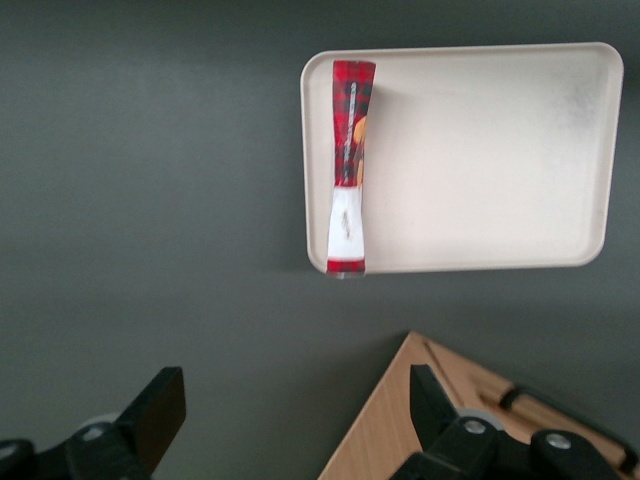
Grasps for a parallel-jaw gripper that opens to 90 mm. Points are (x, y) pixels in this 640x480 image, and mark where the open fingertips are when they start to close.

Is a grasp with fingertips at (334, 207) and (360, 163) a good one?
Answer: No

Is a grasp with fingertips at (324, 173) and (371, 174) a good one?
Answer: Yes

